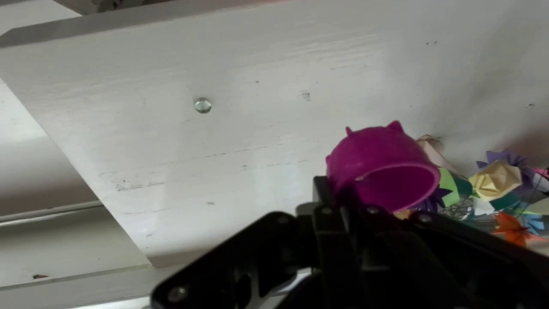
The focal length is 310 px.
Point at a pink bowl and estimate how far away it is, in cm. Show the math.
Position in the image: (375, 149)
Opposite edges: (326, 176), (431, 161)
Span in the image = √((431 − 326)² + (176 − 161)²) = 106 px
Physical span ≈ 5.1 cm
Depth = focal length × physical span / span in the image = 310 × 5.1 / 106 = 14.9 cm
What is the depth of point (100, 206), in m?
0.747
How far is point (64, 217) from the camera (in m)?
0.759
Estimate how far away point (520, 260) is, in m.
0.096
